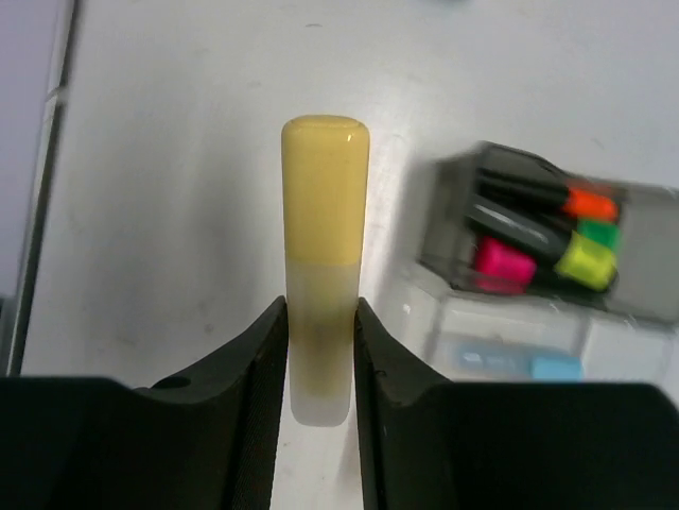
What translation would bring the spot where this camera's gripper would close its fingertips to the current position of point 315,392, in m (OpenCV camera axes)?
(-0.003, 0.033, 0.008)

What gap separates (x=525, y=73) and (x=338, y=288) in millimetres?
231

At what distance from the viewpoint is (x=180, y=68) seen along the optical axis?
0.245 meters

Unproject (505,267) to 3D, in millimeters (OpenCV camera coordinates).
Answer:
(111, 4, 276)

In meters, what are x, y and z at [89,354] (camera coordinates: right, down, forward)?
(-0.160, 0.060, 0.264)

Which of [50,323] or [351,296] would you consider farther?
[50,323]

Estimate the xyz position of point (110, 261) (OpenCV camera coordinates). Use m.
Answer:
(-0.142, 0.000, 0.257)

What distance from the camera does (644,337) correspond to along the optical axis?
1.062ft

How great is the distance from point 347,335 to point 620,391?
11.9cm

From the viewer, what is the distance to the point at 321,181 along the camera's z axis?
0.120 m

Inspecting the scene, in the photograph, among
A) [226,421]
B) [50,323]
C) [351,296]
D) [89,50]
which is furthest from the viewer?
[50,323]

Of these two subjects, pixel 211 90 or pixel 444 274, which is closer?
pixel 211 90

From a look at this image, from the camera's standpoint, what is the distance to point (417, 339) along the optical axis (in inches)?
11.63

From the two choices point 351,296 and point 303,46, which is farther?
point 303,46

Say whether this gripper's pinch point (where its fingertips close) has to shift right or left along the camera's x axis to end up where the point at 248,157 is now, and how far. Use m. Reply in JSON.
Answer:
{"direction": "left", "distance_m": 0.050}

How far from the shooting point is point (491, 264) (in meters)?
0.276

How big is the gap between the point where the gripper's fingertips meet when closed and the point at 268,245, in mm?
129

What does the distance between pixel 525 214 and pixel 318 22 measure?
17.5 cm

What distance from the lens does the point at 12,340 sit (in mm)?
256

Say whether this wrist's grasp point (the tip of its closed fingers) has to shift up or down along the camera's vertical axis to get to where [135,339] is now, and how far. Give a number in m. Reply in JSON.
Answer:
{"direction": "down", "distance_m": 0.034}

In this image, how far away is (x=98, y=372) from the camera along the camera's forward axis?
0.873 ft

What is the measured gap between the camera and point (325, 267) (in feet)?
0.434

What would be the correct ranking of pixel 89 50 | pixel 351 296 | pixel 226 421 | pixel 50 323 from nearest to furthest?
1. pixel 226 421
2. pixel 351 296
3. pixel 89 50
4. pixel 50 323

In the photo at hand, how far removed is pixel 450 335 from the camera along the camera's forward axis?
0.299 meters

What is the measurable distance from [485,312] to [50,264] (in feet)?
0.947

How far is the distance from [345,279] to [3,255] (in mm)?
230

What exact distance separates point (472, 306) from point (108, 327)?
0.804 ft
